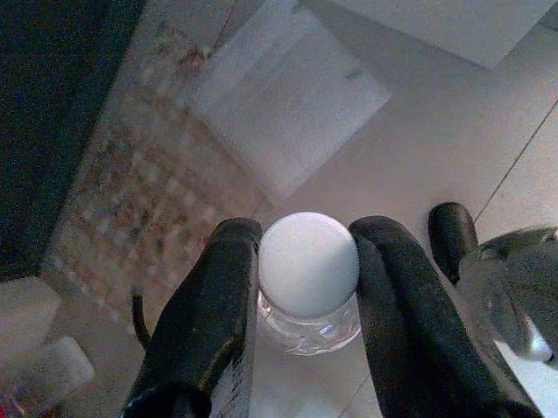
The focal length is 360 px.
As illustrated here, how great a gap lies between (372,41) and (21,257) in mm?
896

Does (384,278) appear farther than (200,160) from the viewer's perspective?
No

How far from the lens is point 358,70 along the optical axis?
2.002 feet

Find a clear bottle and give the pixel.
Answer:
(308, 302)

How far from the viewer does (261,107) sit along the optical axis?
0.670 m

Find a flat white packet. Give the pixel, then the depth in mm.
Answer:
(284, 108), 656 mm

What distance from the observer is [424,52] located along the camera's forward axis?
57.9cm

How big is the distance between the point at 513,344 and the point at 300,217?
0.254 metres

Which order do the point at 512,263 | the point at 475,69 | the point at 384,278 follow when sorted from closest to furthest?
the point at 384,278 → the point at 512,263 → the point at 475,69

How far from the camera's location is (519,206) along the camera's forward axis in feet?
1.832

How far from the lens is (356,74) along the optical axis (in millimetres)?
611

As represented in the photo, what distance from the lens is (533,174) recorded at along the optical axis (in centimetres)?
55.0

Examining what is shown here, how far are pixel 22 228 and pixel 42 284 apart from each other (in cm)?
15.1

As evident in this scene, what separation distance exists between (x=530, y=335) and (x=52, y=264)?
3.150ft

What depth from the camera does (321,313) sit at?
8.4 cm

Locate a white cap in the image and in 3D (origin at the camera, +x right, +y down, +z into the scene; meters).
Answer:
(308, 262), at (0.007, 0.013, 0.085)

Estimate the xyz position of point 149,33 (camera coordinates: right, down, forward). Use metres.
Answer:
(-0.270, -0.366, 0.741)

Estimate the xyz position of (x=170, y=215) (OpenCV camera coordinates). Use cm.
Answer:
(-22.9, 1.4, 75.3)

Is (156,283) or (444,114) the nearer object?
(444,114)

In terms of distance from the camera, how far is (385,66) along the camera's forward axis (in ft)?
1.966

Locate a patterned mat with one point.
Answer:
[142, 187]
